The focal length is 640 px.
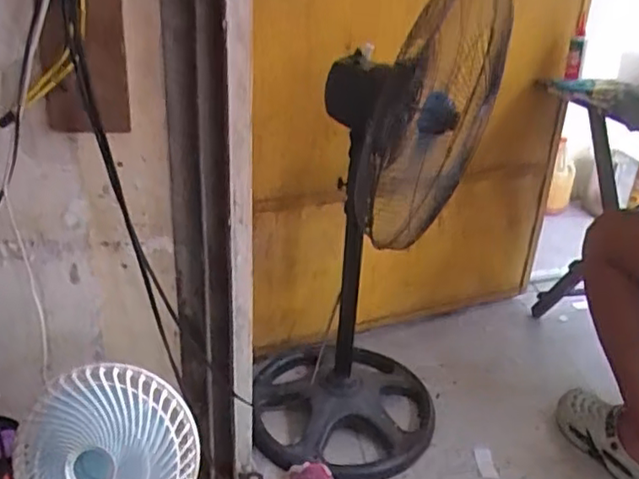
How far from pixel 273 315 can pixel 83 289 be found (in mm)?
918

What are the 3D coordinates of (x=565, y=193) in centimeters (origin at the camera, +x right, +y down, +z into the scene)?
(93.5, -17.5, 240.0)

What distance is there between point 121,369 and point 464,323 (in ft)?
3.89

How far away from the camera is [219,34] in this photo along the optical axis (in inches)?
33.49

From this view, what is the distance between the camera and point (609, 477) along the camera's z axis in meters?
1.26

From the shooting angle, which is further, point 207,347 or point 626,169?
point 626,169

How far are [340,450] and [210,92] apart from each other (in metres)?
0.84

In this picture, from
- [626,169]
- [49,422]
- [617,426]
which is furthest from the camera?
[626,169]

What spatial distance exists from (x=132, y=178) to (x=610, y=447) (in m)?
1.07

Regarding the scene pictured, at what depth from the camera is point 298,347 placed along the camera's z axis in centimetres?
163.8

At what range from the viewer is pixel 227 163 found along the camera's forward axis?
0.91 meters

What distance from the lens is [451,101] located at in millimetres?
988

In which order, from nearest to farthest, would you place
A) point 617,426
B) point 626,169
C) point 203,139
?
point 203,139 < point 617,426 < point 626,169

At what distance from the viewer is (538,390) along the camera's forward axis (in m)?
1.42

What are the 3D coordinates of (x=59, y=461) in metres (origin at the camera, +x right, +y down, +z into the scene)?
(-0.303, 0.259, 0.753)

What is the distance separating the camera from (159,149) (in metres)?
0.90

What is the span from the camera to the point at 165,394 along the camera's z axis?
792mm

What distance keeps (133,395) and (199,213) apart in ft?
0.90

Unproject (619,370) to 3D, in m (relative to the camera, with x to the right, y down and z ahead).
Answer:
(0.634, 0.278, 1.337)

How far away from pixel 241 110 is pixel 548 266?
1421mm

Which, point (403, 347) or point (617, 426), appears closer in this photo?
point (617, 426)

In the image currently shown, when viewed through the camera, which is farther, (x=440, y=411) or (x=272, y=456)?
(x=440, y=411)

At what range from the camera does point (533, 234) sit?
166.7cm
